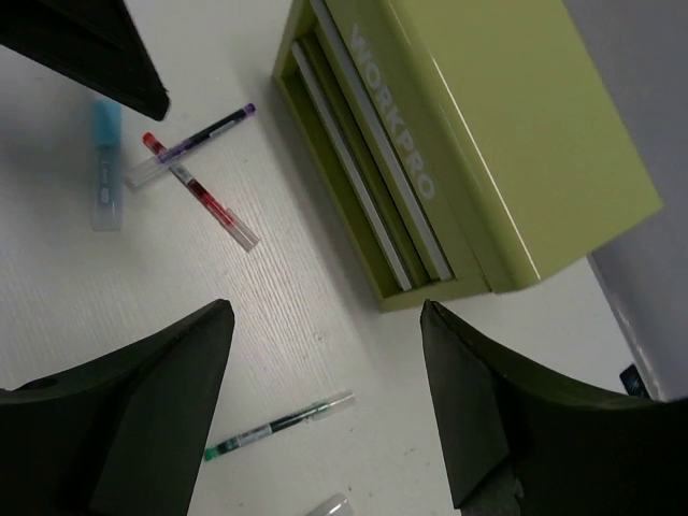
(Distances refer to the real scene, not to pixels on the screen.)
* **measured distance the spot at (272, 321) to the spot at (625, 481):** 0.36 m
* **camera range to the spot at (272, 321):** 0.39 m
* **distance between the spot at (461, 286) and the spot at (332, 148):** 0.21 m
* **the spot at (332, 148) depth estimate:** 0.42 m
